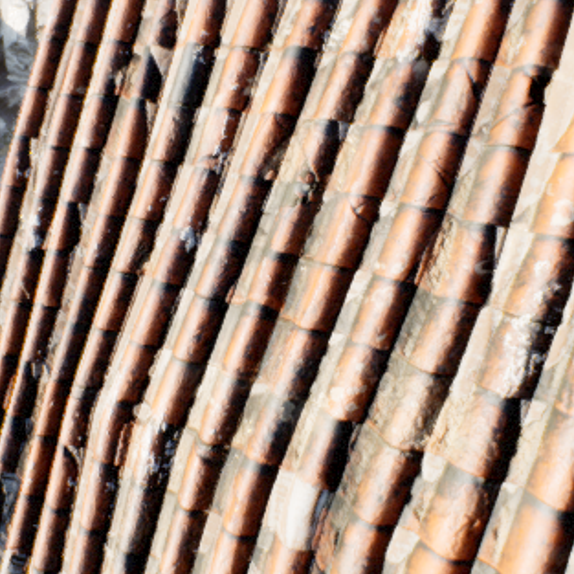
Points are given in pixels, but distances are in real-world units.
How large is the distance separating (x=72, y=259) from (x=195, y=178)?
2.08 feet

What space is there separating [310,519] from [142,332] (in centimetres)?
81

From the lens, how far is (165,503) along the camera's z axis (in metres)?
1.96

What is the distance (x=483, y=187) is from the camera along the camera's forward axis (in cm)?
168

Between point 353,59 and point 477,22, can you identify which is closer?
point 477,22

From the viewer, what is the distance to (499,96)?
68.2 inches

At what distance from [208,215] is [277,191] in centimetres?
26

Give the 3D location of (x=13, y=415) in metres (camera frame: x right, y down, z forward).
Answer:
(-1.07, 0.50, 2.18)

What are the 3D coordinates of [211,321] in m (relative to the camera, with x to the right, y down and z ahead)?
(-0.26, 0.11, 1.94)

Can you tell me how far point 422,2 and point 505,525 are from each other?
148 cm

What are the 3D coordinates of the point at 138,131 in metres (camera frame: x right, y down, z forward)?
(-0.57, -0.59, 2.15)

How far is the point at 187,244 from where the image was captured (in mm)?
2003

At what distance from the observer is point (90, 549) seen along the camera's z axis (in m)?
2.00

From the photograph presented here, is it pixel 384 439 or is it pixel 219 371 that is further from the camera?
pixel 219 371

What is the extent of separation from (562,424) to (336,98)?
43.4 inches

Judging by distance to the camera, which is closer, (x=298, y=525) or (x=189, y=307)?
(x=298, y=525)

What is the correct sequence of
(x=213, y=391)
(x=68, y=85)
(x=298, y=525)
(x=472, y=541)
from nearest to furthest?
1. (x=472, y=541)
2. (x=298, y=525)
3. (x=213, y=391)
4. (x=68, y=85)

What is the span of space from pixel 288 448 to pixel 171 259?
732mm

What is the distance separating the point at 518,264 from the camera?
5.48 ft

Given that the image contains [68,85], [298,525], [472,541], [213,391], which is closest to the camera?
[472,541]

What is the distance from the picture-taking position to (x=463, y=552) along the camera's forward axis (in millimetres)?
1617

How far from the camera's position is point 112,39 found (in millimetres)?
2211

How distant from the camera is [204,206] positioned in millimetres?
2001
